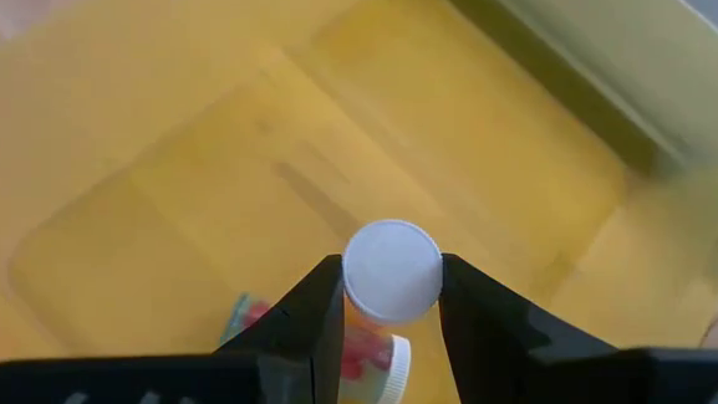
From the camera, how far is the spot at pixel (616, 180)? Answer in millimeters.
~201 mm
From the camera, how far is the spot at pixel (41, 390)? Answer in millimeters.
~35 mm
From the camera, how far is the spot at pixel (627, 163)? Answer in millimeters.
~204 mm
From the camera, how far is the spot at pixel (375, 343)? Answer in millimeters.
~149 mm
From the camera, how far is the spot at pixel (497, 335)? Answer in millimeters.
~67 mm
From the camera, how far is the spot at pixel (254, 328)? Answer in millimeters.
~66 mm
